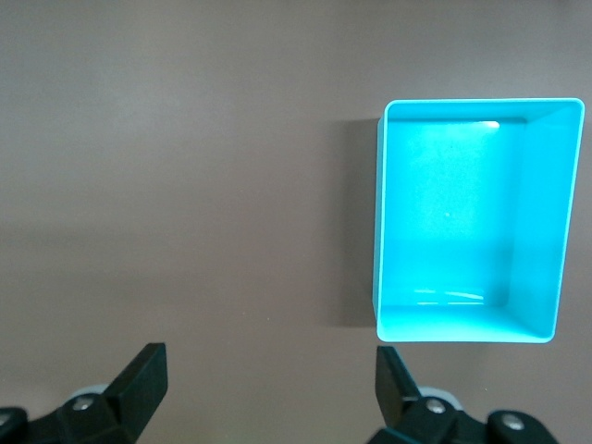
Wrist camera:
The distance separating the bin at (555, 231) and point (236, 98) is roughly 19.0 inches.
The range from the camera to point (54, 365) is 25.0 inches.
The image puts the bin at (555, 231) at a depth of 18.5 inches.
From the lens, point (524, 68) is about 20.3 inches away.
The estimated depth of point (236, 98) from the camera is 21.3 inches.
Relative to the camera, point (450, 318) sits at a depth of 21.5 inches.
